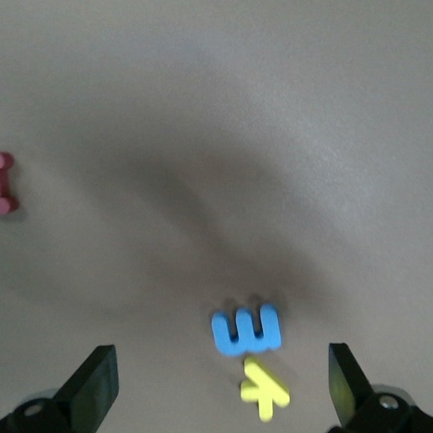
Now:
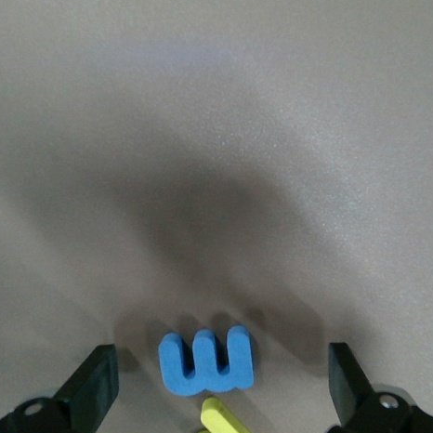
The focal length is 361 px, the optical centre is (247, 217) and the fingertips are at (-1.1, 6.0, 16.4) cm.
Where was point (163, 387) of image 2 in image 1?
[215, 351]
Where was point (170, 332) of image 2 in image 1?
[218, 312]
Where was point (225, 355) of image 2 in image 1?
[259, 325]
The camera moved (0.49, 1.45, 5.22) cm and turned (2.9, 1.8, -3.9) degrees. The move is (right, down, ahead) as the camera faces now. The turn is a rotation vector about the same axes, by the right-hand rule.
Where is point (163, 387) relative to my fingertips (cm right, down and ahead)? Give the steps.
Match in image 1: (215, 351)
Lens distortion: small
Corrected for the turn = (215, 351) rotated by (-2.9, -1.8, 3.9) degrees = (193, 370)
Parallax in x = 193 - 163 = 30 px
Pixels from centre = 193 - 247 = -54 px
Depth = (focal length · move right - pixels from centre · move ahead) / parallax = (361 · 0.49 - (-54) · 5.22) / 30 = (176.89 - (-281.88)) / 30 = 458.77 / 30 = 15.3 cm
Right of the camera = (x - centre x) · depth / focal length = (163 - 247) · 15.3 / 361 = -3.6 cm
Down from the camera = (y - centre y) · depth / focal length = (387 - 217) · 15.3 / 361 = 7.2 cm
Offset = (right, down, depth) - fingertips = (-3.6, 7.2, 15.3) - (-1.1, 6.0, 16.4) = (-2.5, 1.2, -1.1) cm
Between the fingers? maybe
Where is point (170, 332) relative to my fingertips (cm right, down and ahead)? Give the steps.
Match in image 1: (218, 312)
Lens distortion: small
Corrected for the turn = (218, 312) rotated by (-2.9, -1.8, 3.9) degrees = (199, 330)
Parallax in x = 199 - 170 = 29 px
Pixels from centre = 199 - 247 = -48 px
Depth = (focal length · move right - pixels from centre · move ahead) / parallax = (361 · 0.49 - (-48) · 5.22) / 29 = (176.89 - (-250.56)) / 29 = 427.45 / 29 = 14.7 cm
Right of the camera = (x - centre x) · depth / focal length = (170 - 247) · 14.7 / 361 = -3.1 cm
Down from the camera = (y - centre y) · depth / focal length = (332 - 217) · 14.7 / 361 = 4.7 cm
Offset = (right, down, depth) - fingertips = (-3.1, 4.7, 14.7) - (-1.1, 6.0, 16.4) = (-2.0, -1.3, -1.7) cm
Between the fingers? maybe
